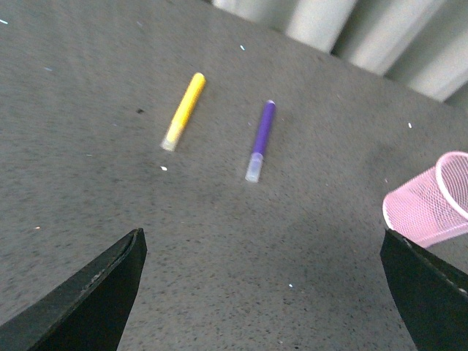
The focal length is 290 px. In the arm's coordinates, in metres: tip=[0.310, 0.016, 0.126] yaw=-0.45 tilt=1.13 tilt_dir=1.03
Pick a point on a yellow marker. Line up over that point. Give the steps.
Yellow marker: pixel (180, 117)
Where the gripper would land: (194, 324)
Error right in the picture ≈ -0.041 m
Error up in the picture ≈ 0.234 m
Picture right, in the arm's axes = (cos(yaw), sin(yaw)) = (cos(-0.45), sin(-0.45)) = (0.900, -0.435)
Picture up, in the arm's axes = (-sin(yaw), cos(yaw)) = (0.435, 0.900)
Move = error right × picture right + error up × picture up = -0.041 × (0.900, -0.435) + 0.234 × (0.435, 0.900) = (0.065, 0.228) m
Target = tip + move = (0.310, 0.016) + (0.065, 0.228) = (0.375, 0.244) m
Length of the move = √(0.065² + 0.228²) = 0.237 m
Lined up already (within 0.02 m)? 0.237 ≥ 0.02, so no
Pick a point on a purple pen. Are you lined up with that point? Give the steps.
Purple pen: pixel (252, 175)
Where the gripper would land: (194, 324)
Error right in the picture ≈ 0.055 m
Error up in the picture ≈ 0.167 m
Picture right, in the arm's axes = (cos(yaw), sin(yaw)) = (cos(-0.45), sin(-0.45)) = (0.900, -0.435)
Picture up, in the arm's axes = (-sin(yaw), cos(yaw)) = (0.435, 0.900)
Move = error right × picture right + error up × picture up = 0.055 × (0.900, -0.435) + 0.167 × (0.435, 0.900) = (0.122, 0.126) m
Target = tip + move = (0.310, 0.016) + (0.122, 0.126) = (0.432, 0.142) m
Length of the move = √(0.122² + 0.126²) = 0.175 m
Lined up (within 0.02 m)? 0.175 ≥ 0.02, so no
